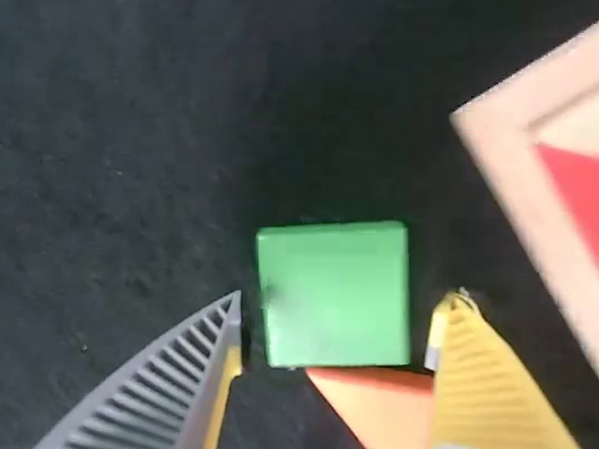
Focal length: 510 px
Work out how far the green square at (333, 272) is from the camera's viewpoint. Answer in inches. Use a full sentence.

Measured from the camera, the green square at (333, 272) is 4.7 inches away.

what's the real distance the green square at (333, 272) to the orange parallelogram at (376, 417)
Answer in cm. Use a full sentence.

The green square at (333, 272) and the orange parallelogram at (376, 417) are 3.9 centimeters apart.

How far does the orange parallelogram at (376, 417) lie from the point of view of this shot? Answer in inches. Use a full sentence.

The distance between the lens and the orange parallelogram at (376, 417) is 5.0 inches.

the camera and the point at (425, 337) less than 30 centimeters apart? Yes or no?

yes

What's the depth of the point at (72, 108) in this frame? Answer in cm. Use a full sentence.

The z-distance from the camera to the point at (72, 108) is 12.7 centimeters.

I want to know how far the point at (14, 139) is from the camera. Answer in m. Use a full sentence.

Relative to the camera, the point at (14, 139) sits at a depth of 0.131 meters.

